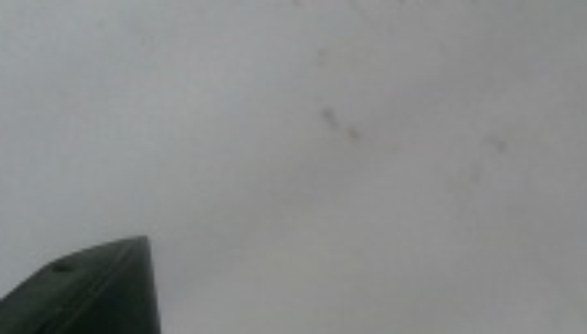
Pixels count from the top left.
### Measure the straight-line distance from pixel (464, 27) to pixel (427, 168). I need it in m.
0.051 metres

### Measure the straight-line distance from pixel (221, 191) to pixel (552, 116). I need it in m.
0.121 metres

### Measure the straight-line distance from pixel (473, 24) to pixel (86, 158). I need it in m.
0.141 metres

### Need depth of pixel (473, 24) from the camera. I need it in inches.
9.8 inches

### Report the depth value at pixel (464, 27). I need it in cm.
24.8 centimetres

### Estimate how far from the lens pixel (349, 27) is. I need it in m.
0.250 metres

